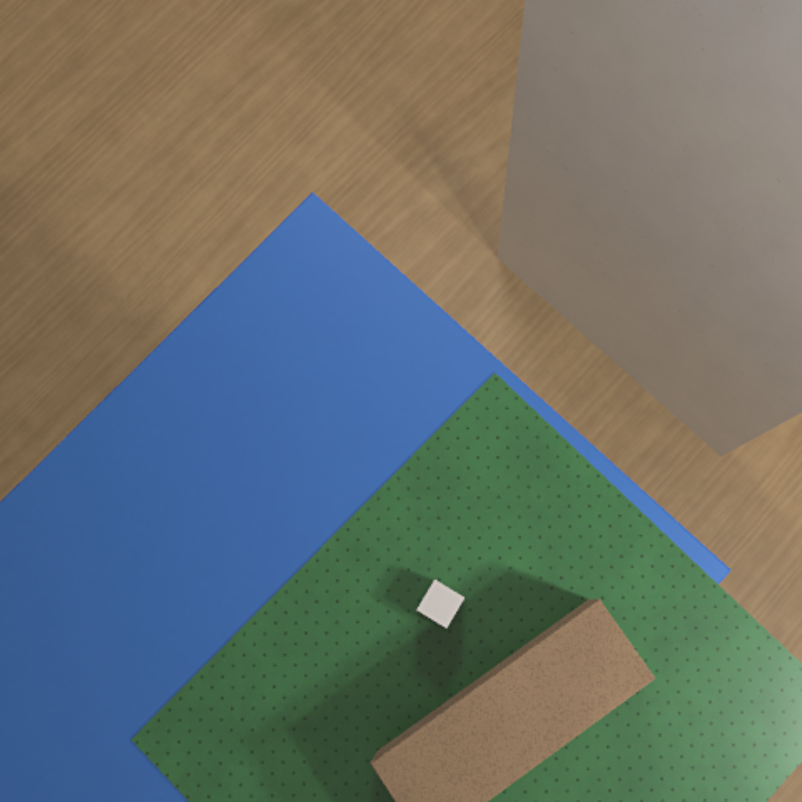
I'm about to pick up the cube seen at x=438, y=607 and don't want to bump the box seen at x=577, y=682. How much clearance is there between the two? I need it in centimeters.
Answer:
5.1
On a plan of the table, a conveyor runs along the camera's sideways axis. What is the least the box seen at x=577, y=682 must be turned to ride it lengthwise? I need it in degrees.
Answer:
34
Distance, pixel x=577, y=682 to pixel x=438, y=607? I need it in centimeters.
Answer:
13.3
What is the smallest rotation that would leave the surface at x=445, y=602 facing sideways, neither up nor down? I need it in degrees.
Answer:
90
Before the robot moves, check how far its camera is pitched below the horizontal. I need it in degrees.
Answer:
79
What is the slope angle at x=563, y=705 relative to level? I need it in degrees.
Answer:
0
